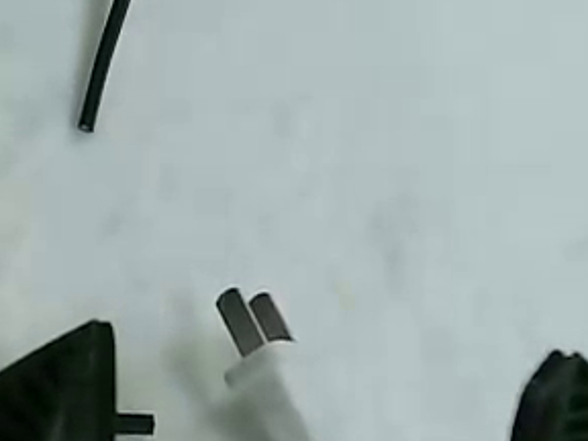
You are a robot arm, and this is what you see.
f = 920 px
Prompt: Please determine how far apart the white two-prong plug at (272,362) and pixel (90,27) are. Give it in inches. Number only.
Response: 3.9

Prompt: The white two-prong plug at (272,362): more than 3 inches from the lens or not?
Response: Yep

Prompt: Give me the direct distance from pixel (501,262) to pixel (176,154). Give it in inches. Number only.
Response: 3.1

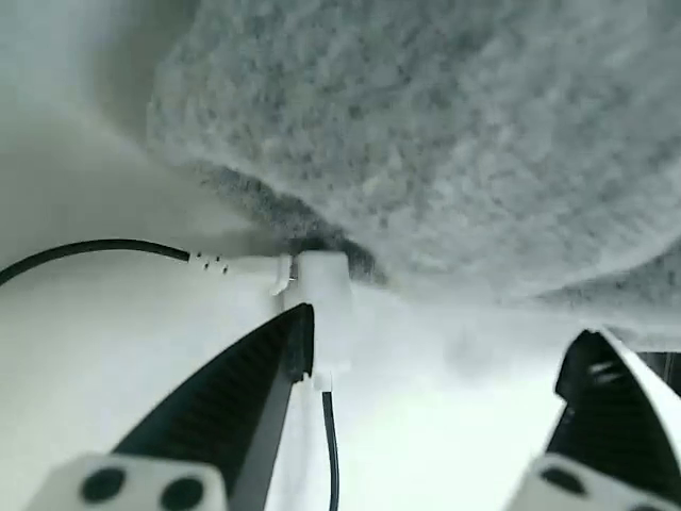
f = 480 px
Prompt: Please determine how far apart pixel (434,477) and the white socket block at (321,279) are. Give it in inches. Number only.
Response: 4.4

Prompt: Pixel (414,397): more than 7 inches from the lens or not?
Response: Yep

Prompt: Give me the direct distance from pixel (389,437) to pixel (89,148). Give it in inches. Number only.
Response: 7.2

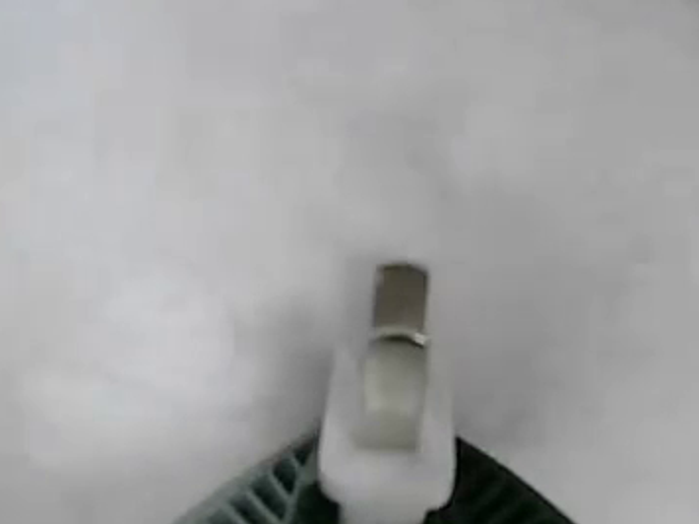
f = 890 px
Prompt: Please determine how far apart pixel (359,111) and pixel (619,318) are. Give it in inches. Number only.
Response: 1.6

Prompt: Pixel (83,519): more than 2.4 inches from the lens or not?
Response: Yep

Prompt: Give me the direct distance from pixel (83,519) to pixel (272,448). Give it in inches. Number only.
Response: 1.0

